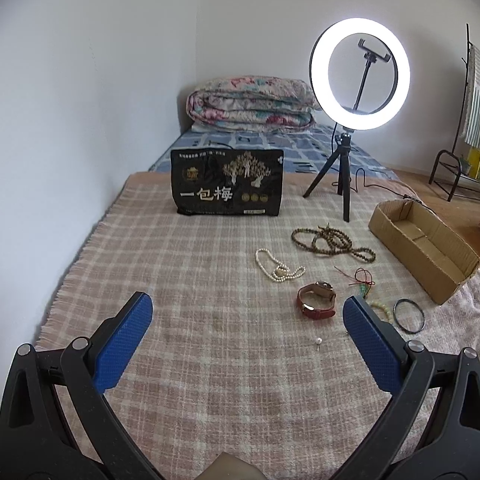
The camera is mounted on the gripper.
<question>The cardboard box located at (436, 256) is the destination. Which way should the black snack bag located at (212, 180) be pushed: left or right? Format: JSON</question>
<answer>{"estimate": "right"}</answer>
<question>To land on the wristwatch located at (320, 288), should the black snack bag located at (212, 180) move up or down on screen? Format: JSON</question>
<answer>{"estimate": "down"}</answer>
<question>To move the wristwatch located at (320, 288) onto the spot where the black tripod located at (342, 151) is, which way and how far in camera left/right, up/down and forward/back? Report lengths in cm. Count right and down and forward as positive. Format: JSON</question>
<answer>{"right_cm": 11, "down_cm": -27, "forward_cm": 15}</answer>
<question>Should the cardboard box located at (436, 256) go down or up in the frame in order to reach the black snack bag located at (212, 180)? Format: JSON</question>
<answer>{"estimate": "up"}</answer>
